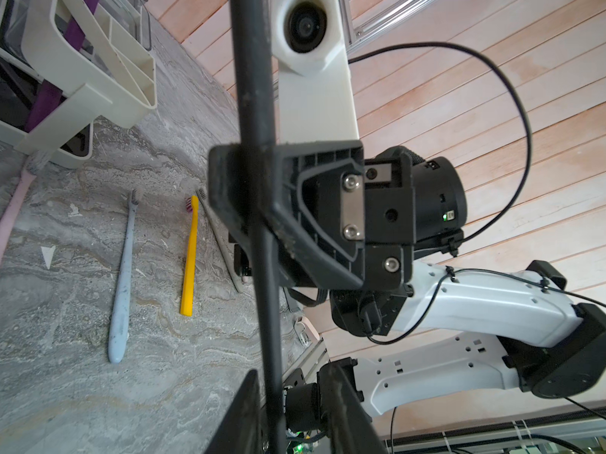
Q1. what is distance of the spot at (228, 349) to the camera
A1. Close to 36.2 cm.

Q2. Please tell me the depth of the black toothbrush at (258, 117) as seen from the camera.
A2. Somewhere near 5.8 cm.

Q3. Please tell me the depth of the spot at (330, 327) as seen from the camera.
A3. 73.2 cm or so.

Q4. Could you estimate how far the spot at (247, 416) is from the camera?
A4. About 7.1 cm.

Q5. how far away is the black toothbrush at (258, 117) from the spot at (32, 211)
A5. That's roughly 26.5 cm.

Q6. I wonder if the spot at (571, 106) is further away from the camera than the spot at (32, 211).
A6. yes

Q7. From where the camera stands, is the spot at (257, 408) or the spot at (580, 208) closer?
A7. I'd say the spot at (257, 408).

